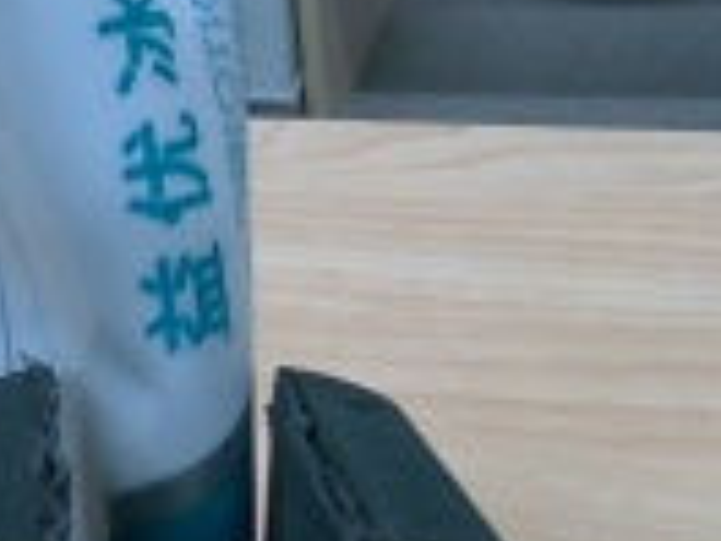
- Euclidean distance the surface at (x=396, y=144) to the surface at (x=538, y=237) (m): 0.064
- camera depth of the surface at (x=559, y=450) (m): 0.279
- the surface at (x=417, y=297)-the surface at (x=396, y=144) closer to camera: surface at (x=417, y=297)
- measured depth of the surface at (x=314, y=90) (m): 1.547
